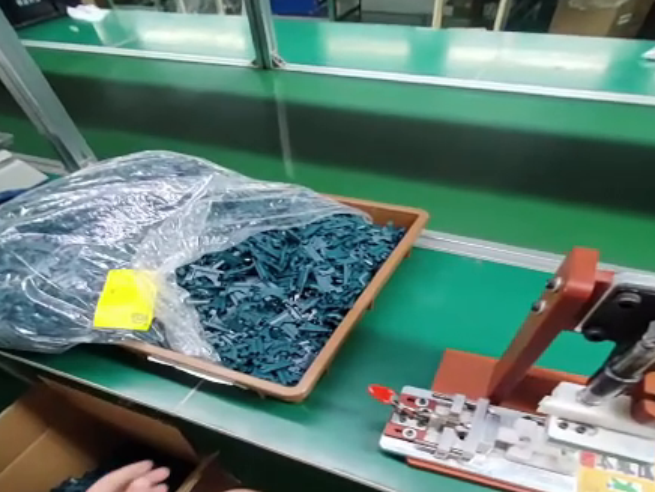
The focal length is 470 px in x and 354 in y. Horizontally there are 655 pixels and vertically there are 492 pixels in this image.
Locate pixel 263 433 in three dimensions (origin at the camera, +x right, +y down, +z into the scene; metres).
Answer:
(-0.064, 0.245, 0.422)

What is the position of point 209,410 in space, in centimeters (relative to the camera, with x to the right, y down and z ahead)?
(-12.3, 22.3, 44.7)

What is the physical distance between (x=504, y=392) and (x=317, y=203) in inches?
14.48

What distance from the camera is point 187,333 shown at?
44.4cm

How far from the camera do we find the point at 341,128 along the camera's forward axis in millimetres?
1445

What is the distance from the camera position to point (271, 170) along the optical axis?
1.547 metres

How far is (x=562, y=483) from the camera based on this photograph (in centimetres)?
33.4

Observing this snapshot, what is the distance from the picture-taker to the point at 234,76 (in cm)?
131.4

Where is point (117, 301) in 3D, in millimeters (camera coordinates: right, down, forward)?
(-211, 75, 468)

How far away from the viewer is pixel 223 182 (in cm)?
59.1

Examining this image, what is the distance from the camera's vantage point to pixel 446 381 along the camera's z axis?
440 millimetres

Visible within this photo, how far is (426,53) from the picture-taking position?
3.700 m

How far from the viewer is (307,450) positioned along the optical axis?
15.91 inches
